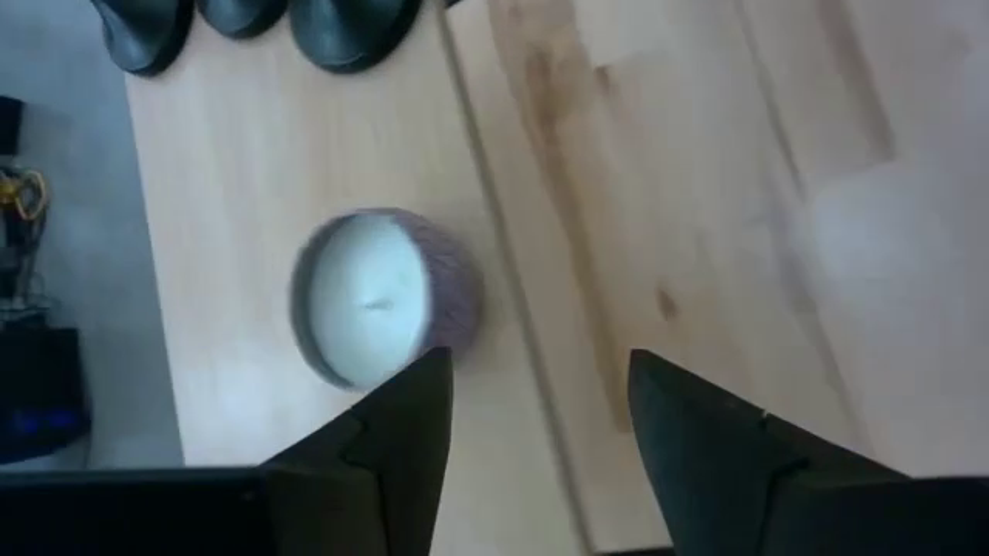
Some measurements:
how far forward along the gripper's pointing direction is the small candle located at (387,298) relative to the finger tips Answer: Moving straight along its axis, the tool tip reaches the level of the small candle located at (387,298) after 0.055 metres.
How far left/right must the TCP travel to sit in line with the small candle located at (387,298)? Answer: I need to move sideways to line up with the small candle located at (387,298), and the move is 0.046 metres left.
